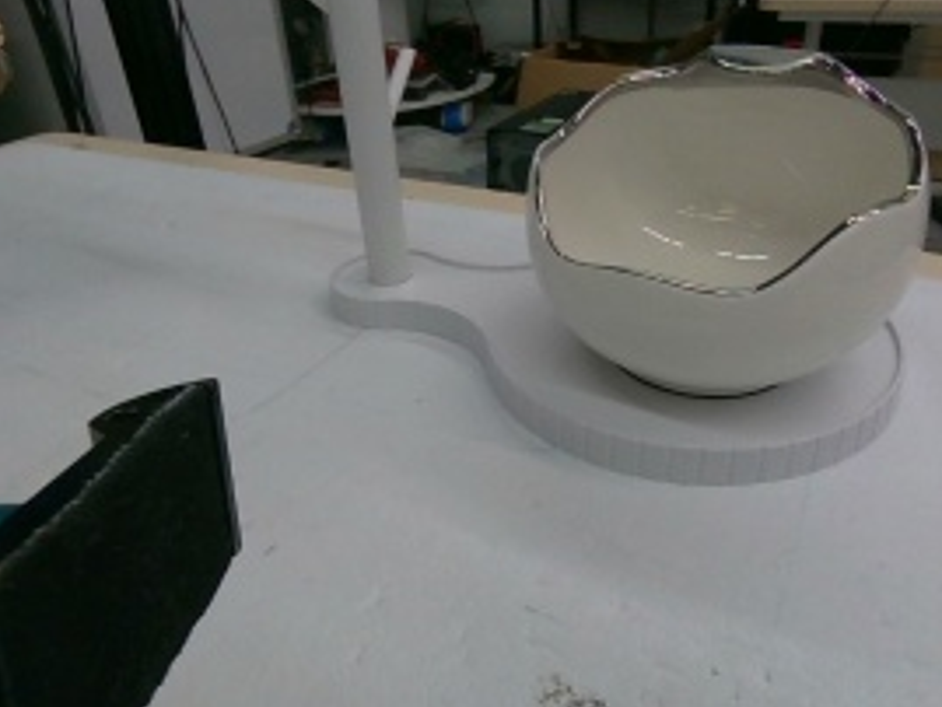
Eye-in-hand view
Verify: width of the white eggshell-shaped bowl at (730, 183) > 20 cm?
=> No
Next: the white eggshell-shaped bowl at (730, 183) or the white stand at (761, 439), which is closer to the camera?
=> The white stand
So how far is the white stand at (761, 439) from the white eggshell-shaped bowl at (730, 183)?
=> 113 mm
